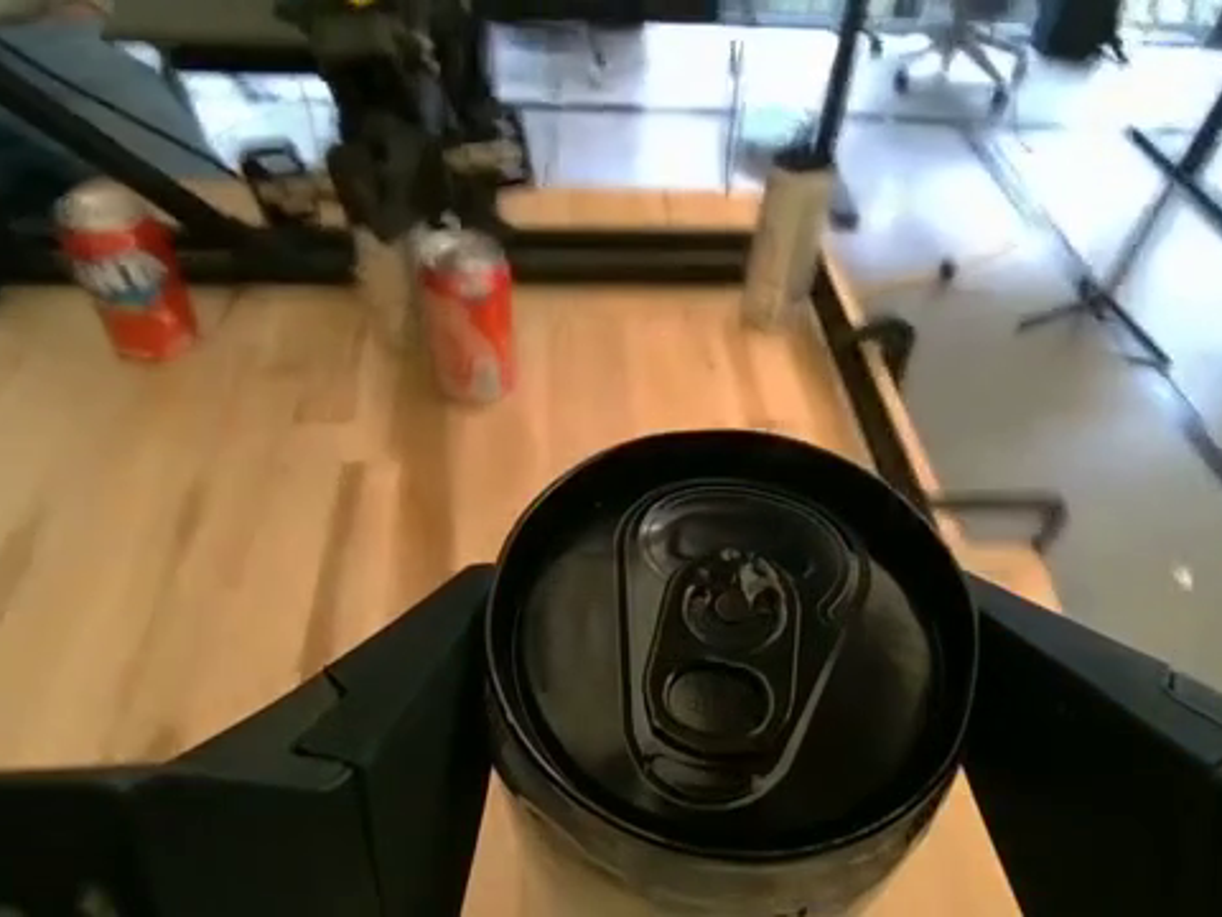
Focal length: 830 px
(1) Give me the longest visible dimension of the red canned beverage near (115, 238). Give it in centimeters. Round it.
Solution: 14cm.
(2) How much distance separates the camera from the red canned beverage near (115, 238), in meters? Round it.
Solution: 0.59m.
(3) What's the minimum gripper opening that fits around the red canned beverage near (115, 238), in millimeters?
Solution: 66mm.
